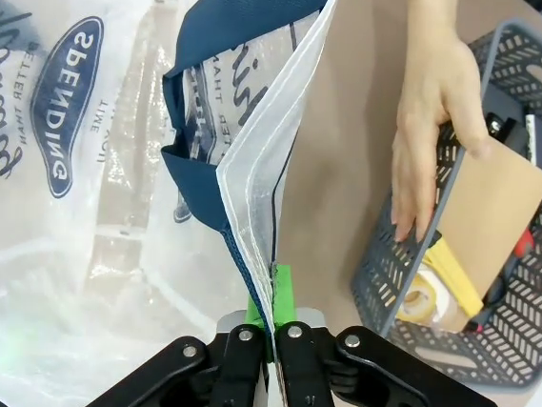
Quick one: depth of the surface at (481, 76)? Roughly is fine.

8 in

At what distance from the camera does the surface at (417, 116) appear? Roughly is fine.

9 in

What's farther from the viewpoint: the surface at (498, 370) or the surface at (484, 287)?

the surface at (484, 287)

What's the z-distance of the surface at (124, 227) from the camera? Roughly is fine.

12 in

